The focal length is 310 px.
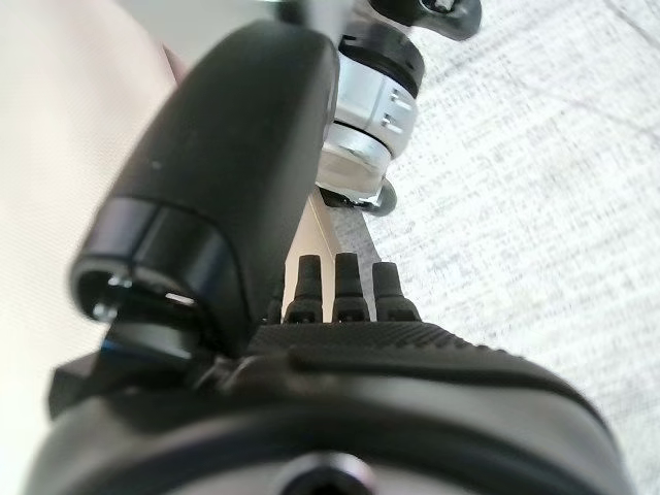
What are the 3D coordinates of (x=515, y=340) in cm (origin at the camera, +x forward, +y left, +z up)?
(51.1, -34.4, -15.6)

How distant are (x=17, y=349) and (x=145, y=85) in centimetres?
27.6

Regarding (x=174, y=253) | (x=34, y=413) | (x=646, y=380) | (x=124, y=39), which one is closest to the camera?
(x=174, y=253)

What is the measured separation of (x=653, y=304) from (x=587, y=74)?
0.36 m

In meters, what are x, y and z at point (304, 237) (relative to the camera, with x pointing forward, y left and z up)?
(0.365, 0.000, 0.009)

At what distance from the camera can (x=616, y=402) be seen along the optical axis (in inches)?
18.92

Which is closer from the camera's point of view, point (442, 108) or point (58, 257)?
point (58, 257)

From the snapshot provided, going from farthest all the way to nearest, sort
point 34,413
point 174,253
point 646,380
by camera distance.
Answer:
point 646,380
point 34,413
point 174,253

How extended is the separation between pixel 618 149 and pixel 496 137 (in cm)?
16.8

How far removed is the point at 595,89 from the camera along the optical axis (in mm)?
460

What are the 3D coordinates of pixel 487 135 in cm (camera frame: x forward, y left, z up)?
(50.3, -29.3, 17.7)

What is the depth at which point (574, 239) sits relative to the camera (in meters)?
0.48

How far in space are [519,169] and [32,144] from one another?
61.2 centimetres

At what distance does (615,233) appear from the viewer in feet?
1.52

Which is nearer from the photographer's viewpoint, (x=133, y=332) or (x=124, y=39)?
(x=133, y=332)

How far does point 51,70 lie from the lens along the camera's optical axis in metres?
0.28

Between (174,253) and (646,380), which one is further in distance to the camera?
(646,380)

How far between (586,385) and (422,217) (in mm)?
369

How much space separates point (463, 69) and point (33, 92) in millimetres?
569

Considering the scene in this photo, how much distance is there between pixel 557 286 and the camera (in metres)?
0.49

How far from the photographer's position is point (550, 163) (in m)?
0.48

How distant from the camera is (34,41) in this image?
28.1 cm

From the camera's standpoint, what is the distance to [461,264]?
1.715 feet
